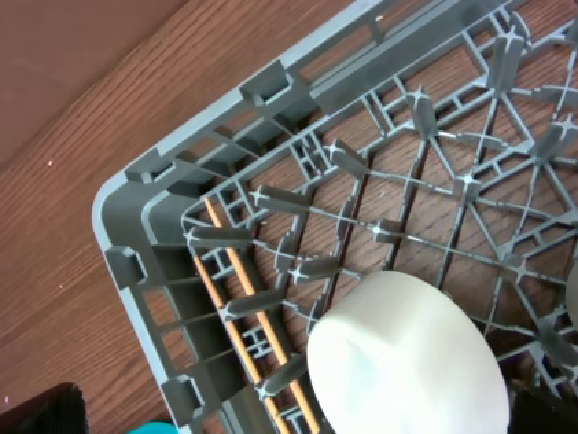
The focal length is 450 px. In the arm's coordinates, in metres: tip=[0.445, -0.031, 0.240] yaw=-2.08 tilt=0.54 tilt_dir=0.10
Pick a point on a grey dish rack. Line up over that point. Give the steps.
Grey dish rack: pixel (555, 144)
Going straight down, the gripper lands at: (384, 318)
Gap right in the picture ≈ 0.083 m
Gap up in the picture ≈ 0.091 m
Picture right, in the arm's axes = (cos(yaw), sin(yaw)) = (cos(-2.08), sin(-2.08)) = (-0.487, -0.873)
Picture up, in the arm's axes = (-sin(yaw), cos(yaw)) = (0.873, -0.487)
Move = gap right × picture right + gap up × picture up = 0.083 × (-0.487, -0.873) + 0.091 × (0.873, -0.487) = (0.039, -0.117) m
New position = tip + move = (0.445, -0.031) + (0.039, -0.117) = (0.484, -0.148) m
Length of the move = √(0.039² + (-0.117)²) = 0.123 m
Lined up before moving (within 0.02 m)? 0.123 ≥ 0.02, so no
